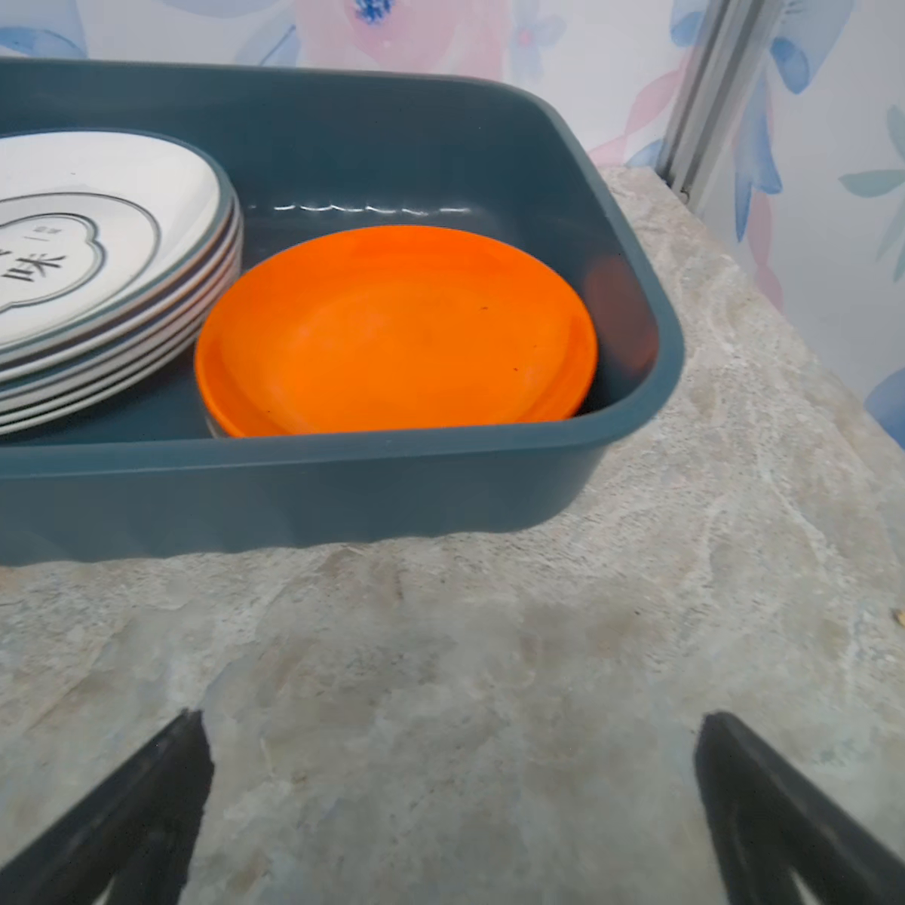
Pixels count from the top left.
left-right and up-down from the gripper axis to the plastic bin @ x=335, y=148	left 0.073 metres and up 0.104 metres
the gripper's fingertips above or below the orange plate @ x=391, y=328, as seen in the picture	below
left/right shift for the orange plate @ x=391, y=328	left 0.031 metres
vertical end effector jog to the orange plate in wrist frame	up 0.033 metres
